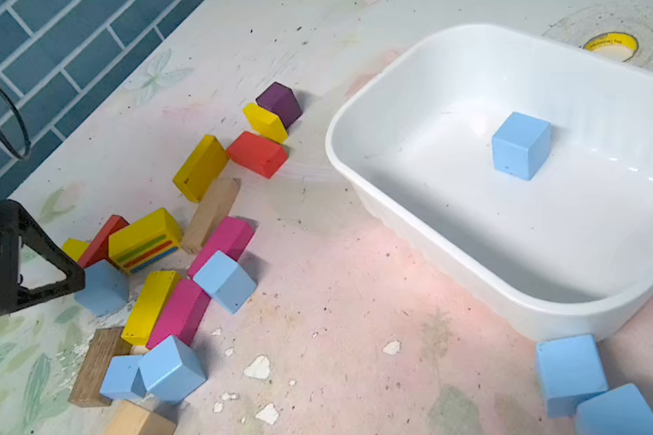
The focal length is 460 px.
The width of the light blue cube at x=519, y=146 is 0.043 m.
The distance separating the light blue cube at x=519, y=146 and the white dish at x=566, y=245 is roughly 0.074 m.
